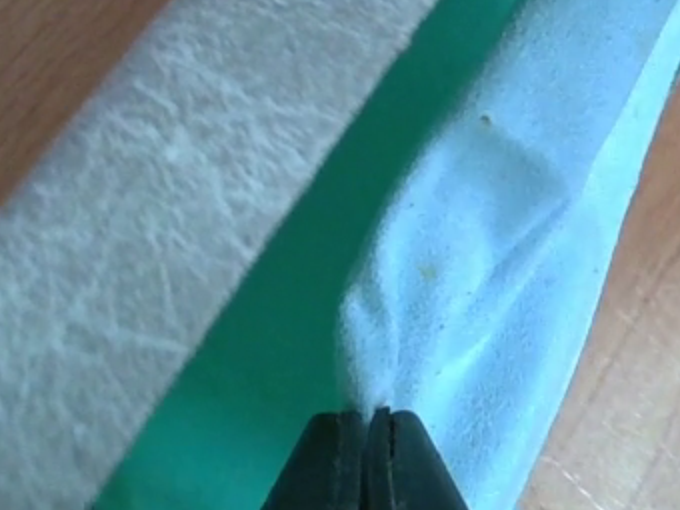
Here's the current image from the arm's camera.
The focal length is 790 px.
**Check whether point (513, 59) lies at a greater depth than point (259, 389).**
no

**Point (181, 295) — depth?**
roughly 5.8 centimeters

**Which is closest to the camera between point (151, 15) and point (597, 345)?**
point (151, 15)

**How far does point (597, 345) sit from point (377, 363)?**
roughly 8.4 centimeters

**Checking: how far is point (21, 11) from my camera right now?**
roughly 13.4 centimeters

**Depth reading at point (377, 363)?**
roughly 9.4 centimeters

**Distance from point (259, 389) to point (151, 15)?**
roughly 7.0 centimeters

